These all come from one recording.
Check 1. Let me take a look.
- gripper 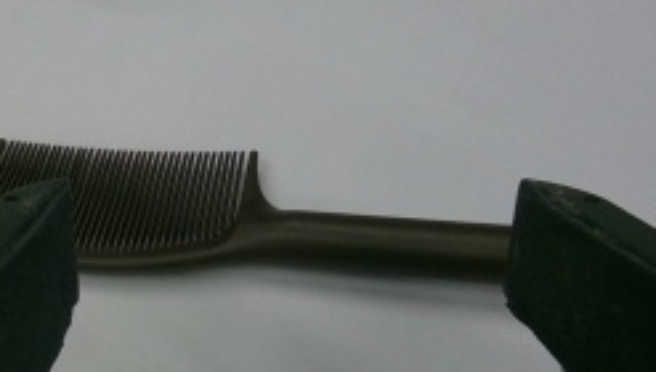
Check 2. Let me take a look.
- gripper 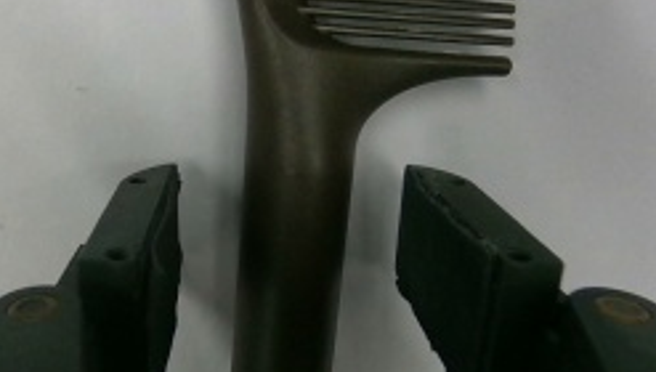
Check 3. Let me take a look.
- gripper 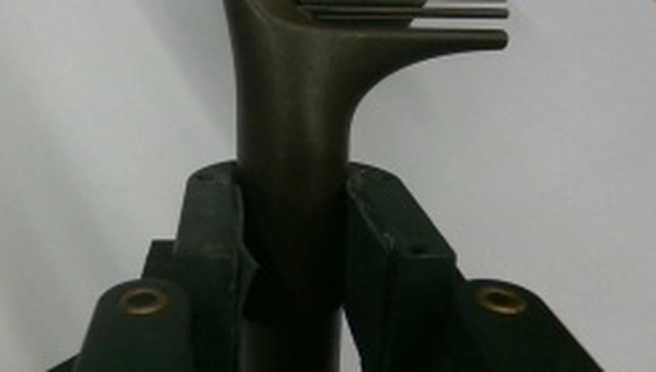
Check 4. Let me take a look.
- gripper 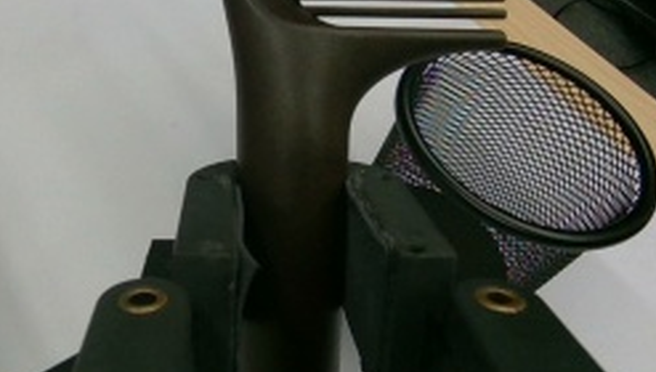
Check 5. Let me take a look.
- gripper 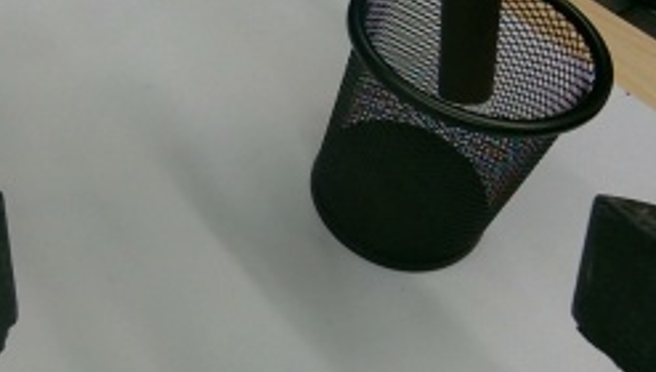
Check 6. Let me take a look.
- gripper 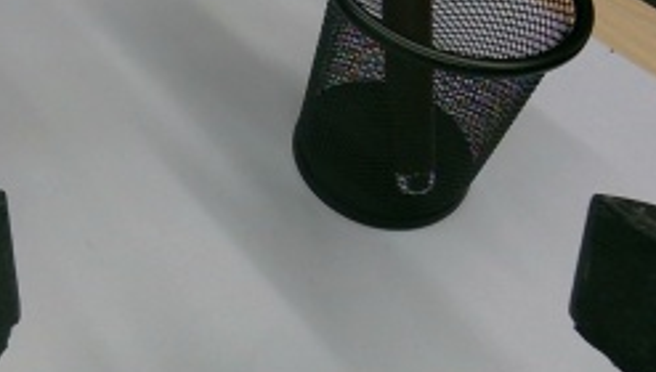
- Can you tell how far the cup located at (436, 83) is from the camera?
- 18.4 centimeters.
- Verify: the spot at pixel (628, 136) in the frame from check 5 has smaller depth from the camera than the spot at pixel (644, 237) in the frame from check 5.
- No.
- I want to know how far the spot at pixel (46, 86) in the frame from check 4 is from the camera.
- 28.0 centimeters.
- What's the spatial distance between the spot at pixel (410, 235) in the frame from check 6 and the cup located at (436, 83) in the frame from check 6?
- 8.7 centimeters.
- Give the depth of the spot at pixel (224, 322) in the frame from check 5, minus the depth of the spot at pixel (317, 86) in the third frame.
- 15.1 centimeters.
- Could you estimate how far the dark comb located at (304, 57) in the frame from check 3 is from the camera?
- 7.5 centimeters.
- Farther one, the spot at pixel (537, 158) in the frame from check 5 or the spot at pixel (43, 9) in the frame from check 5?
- The spot at pixel (43, 9) in the frame from check 5.
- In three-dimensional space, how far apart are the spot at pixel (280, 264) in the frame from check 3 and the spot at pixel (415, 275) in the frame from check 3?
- 2.2 centimeters.
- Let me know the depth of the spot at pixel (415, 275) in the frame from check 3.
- 7.1 centimeters.
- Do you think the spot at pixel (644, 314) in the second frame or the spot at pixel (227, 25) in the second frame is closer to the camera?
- The spot at pixel (644, 314) in the second frame.
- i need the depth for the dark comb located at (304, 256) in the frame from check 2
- 8.5 centimeters.
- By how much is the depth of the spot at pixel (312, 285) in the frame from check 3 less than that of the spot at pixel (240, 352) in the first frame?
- 9.0 centimeters.
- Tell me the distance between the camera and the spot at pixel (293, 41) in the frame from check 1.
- 25.2 centimeters.
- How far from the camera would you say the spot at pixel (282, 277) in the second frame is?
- 8.6 centimeters.
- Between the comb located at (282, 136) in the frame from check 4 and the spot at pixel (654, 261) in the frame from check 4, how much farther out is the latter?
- 24.2 centimeters.
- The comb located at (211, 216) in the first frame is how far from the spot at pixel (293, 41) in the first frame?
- 9.8 centimeters.
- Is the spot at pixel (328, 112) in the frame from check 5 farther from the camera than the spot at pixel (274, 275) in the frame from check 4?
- Yes.
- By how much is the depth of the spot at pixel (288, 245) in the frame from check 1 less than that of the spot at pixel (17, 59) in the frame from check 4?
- 10.1 centimeters.
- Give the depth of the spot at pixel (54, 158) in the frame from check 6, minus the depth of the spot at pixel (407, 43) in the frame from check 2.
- 15.4 centimeters.
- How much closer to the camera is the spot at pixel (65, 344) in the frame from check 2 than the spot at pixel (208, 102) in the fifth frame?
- 23.5 centimeters.
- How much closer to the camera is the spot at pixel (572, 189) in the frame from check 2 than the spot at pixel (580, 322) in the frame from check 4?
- 16.6 centimeters.
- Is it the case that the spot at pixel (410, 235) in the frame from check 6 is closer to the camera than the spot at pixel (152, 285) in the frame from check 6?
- No.
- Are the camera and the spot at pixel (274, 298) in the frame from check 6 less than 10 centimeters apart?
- No.
